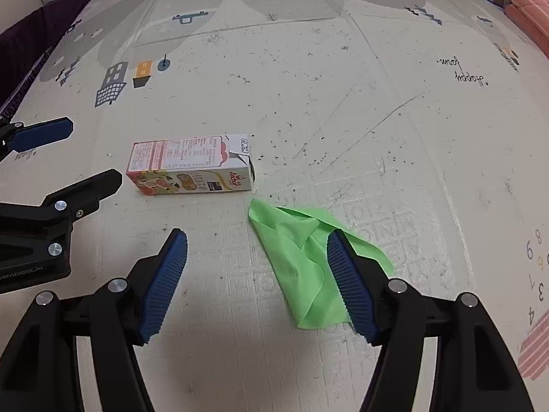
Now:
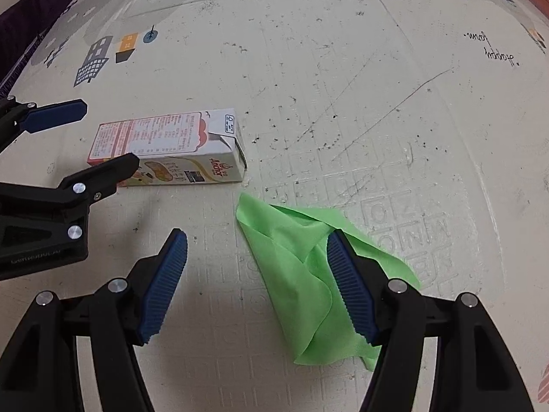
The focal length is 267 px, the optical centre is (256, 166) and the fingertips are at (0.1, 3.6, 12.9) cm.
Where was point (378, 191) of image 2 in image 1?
[357, 195]
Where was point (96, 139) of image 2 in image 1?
[133, 155]
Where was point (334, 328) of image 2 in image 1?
[327, 298]
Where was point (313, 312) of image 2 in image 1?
[310, 286]
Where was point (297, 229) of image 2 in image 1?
[296, 223]
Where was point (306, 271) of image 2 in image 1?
[304, 255]
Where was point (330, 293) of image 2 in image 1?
[322, 271]
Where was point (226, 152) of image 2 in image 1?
[243, 167]
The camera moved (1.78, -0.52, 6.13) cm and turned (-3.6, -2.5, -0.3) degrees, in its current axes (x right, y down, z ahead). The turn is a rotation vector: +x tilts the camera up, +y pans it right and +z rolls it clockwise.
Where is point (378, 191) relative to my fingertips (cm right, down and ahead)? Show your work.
Same point in image 1: (357, 195)
Lens distortion: small
Corrected for the turn = (357, 195) rotated by (3.6, 2.5, 0.3) degrees = (370, 179)
Disparity in y = 179 - 191 = -12 px
Pixels from centre = 179 - 166 = 13 px
Depth = (focal length × move down - pixels from centre × move ahead) / disparity = (267 × (-0.52) - 13 × 6.13) / (-12) = (-138.84 - 79.69) / (-12) = -218.53 / (-12) = 18.2 cm
Right of the camera ≈ 9.0 cm
Down from the camera ≈ 1.8 cm
From the fingertips = (right, down, depth) - fingertips = (9.0, 1.8, 18.2) - (0.1, 3.6, 12.9) = (8.9, -1.8, 5.3) cm
Between the fingers? no
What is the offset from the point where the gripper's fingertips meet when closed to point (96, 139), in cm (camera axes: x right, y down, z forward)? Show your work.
Same point in image 1: (133, 155)
Lens distortion: too large to triangulate
Depth ≈ 18.8 cm
Right of the camera ≈ -13.0 cm
Down from the camera ≈ -2.2 cm
From the fingertips = (right, down, depth) - fingertips = (-13.0, -2.2, 18.8) - (0.1, 3.6, 12.9) = (-13.1, -5.8, 5.9) cm
Between the fingers? no
